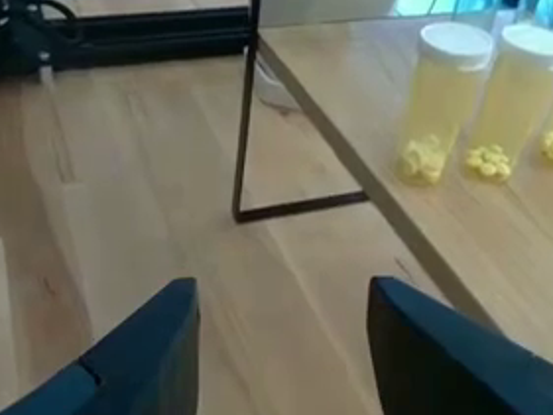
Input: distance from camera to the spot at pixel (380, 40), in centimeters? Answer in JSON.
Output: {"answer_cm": 37.6}
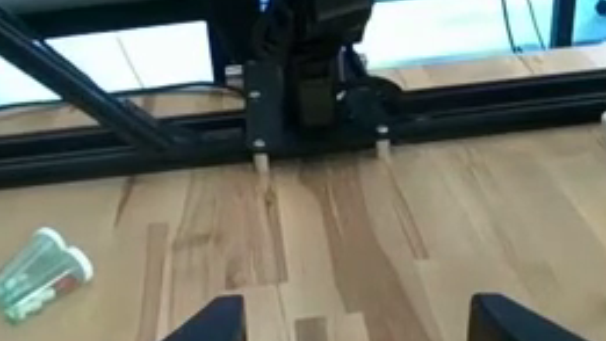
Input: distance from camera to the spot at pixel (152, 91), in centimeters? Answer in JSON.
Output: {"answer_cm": 80.5}
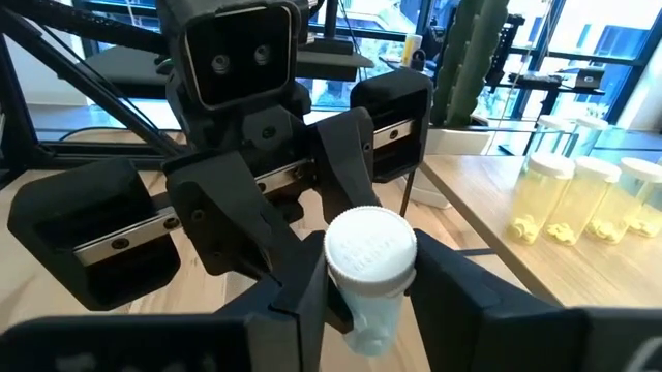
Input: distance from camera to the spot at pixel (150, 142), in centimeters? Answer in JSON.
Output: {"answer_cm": 54.0}
